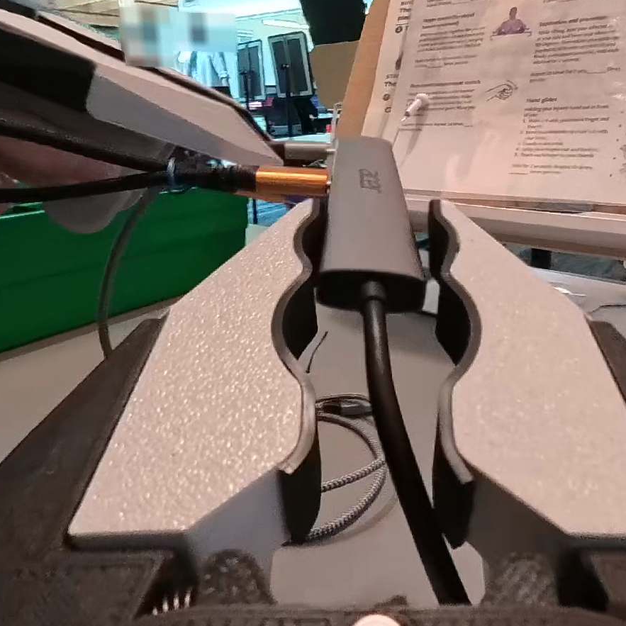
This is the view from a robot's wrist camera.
Query: The point at (175, 568) — depth? Give it in mm.
Result: 68 mm
Query: Looking at this photo, what's the depth of the point at (497, 62)? Give it in mm.
Result: 392 mm
Query: Distance of the point at (607, 563) from the lens? Give it in mm.
Result: 60 mm
Query: Find the real distance, not the image one, between the point at (175, 568) and the point at (459, 11). Give it in mm.
Result: 460 mm
Query: Are the camera and the point at (459, 11) separated by more than 300 mm? Yes or no?
Result: Yes
Query: I need the actual distance from the point at (492, 303) to the point at (607, 563), not the on-screen one. Give it in mm.
Result: 45 mm
